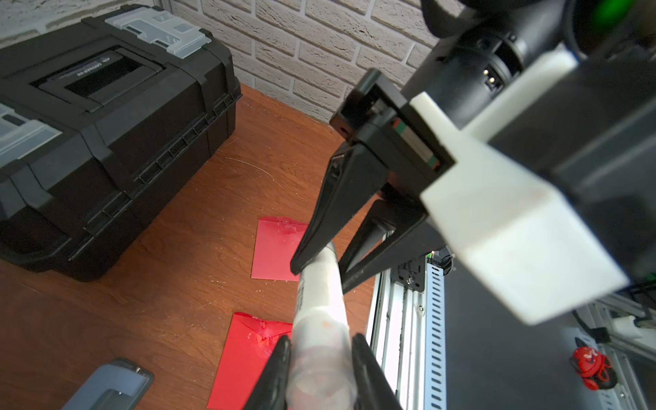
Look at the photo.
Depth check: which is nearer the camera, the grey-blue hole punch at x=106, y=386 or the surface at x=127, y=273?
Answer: grey-blue hole punch at x=106, y=386
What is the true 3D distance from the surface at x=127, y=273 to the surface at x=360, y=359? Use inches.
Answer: 16.8
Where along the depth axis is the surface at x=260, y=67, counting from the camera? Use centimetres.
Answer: 63.0
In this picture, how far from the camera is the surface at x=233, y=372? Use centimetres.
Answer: 32.8
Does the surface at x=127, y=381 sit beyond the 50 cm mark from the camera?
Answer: No.
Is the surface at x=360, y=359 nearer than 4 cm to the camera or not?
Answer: No.
